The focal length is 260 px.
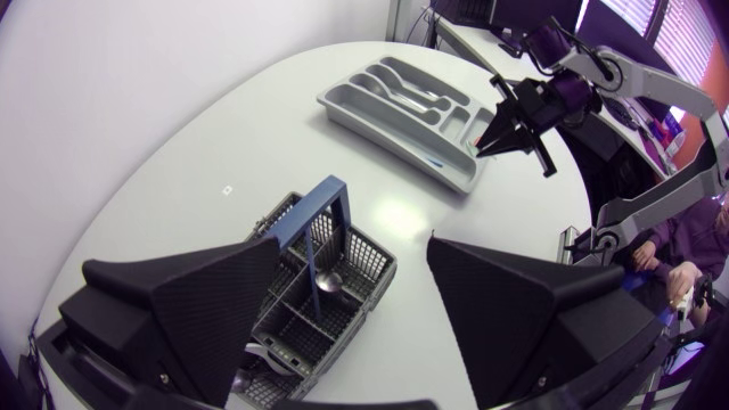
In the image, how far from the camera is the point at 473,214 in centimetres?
43.4

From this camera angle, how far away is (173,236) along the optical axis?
380mm

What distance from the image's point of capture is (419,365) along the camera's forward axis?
291 mm

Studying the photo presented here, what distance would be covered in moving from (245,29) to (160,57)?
252 millimetres

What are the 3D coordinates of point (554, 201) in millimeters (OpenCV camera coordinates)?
(457, 35, 459)

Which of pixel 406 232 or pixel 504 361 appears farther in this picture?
pixel 406 232

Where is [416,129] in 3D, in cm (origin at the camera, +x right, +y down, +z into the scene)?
(12.7, -11.5, 50.6)

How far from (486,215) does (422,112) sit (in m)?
0.266

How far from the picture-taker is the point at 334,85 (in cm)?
53.2

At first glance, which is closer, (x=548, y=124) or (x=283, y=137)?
(x=548, y=124)

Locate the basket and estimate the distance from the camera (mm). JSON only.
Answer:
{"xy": [361, 263], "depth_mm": 338}

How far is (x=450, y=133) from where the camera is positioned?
1.750 ft

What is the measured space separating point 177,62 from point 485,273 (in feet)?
2.187

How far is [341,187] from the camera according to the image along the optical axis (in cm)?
20.6

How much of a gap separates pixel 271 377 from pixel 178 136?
1.832 feet

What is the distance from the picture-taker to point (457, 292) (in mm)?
83

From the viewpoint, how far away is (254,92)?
24.16 inches
